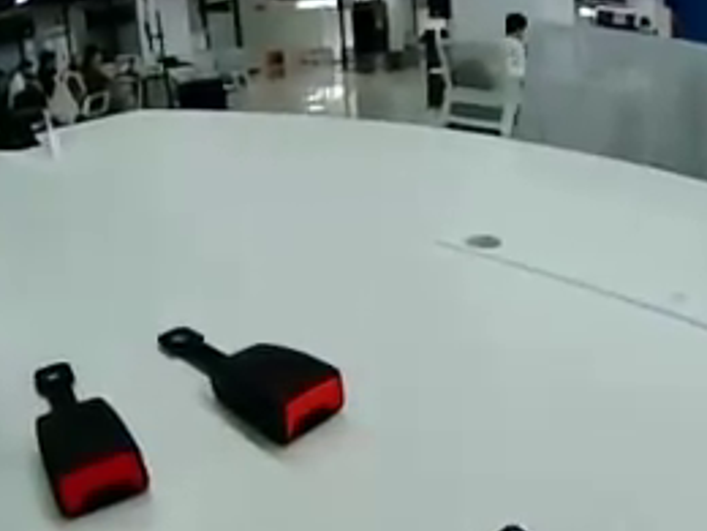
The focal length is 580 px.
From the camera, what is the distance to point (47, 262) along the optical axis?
0.56 meters

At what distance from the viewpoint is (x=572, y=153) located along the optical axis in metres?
1.06

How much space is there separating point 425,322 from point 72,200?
619 mm

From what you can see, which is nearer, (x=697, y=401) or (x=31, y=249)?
(x=697, y=401)

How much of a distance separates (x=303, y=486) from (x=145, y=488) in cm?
8.2

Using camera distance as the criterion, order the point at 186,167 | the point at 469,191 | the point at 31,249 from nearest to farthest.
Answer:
the point at 31,249
the point at 469,191
the point at 186,167

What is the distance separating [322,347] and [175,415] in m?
0.12

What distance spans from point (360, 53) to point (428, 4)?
3.124 feet

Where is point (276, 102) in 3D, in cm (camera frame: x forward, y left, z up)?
(564.2, 73.4, 166.2)

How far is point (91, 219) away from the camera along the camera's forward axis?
2.317 ft

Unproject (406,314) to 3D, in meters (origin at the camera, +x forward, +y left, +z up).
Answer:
(0.454, -0.043, -0.038)

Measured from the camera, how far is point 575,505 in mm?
264

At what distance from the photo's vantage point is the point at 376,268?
0.54m

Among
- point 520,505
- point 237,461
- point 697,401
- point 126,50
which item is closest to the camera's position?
point 520,505

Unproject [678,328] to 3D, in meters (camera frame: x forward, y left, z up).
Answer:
(0.434, -0.282, -0.045)

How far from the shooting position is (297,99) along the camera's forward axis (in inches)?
222.08

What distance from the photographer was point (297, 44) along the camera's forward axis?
19.927 feet

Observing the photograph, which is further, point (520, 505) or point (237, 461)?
point (237, 461)

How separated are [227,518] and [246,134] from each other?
43.02 inches

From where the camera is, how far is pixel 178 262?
0.55 meters

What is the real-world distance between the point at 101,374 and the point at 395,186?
1.726ft

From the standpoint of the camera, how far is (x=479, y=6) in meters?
4.77

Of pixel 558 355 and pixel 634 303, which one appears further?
pixel 634 303
